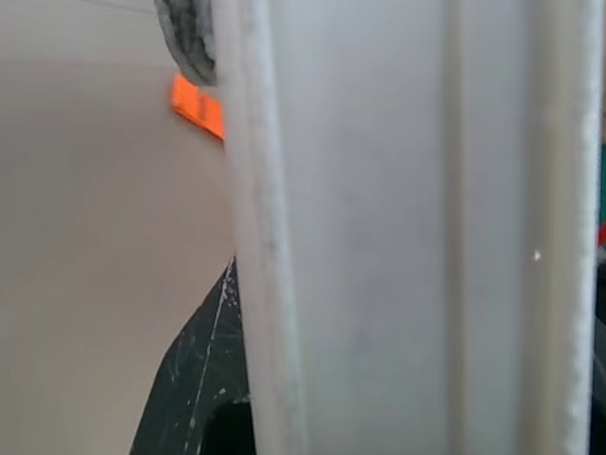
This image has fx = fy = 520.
Check: the surface at (152,422) nearer than 40 mm to camera?
Answer:
no
how far the surface at (200,22) from the surface at (152,422)
Answer:
49 mm
Work out how far the surface at (349,214) is from the camera's viewpoint.
Answer:
56 mm
How far is the surface at (196,361) from me, looking through this camera?
Answer:
67 mm
how far away is the surface at (370,413) from the camera in this shot
Answer:
59 mm
what is distance of the surface at (387,430) to the camera
Answer:
59 mm
The surface at (200,22) and the surface at (167,84): which of them is farther from the lens?
Answer:
the surface at (167,84)
